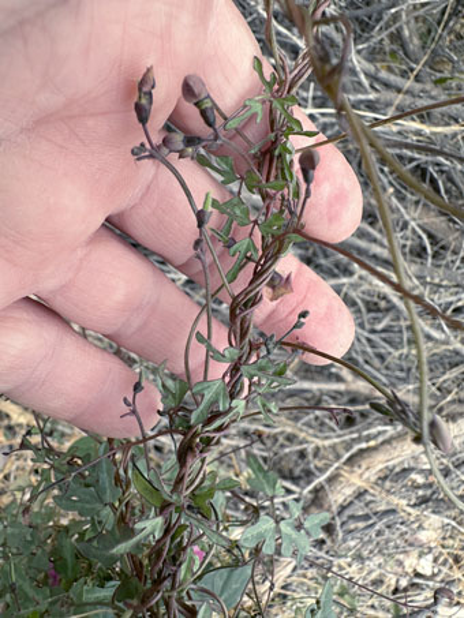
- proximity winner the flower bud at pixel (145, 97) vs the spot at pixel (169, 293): flower bud at pixel (145, 97)
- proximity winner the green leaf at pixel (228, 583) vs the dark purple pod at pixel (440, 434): dark purple pod
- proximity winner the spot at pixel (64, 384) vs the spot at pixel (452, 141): spot at pixel (64, 384)
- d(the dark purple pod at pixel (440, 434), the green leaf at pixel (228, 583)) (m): 0.084
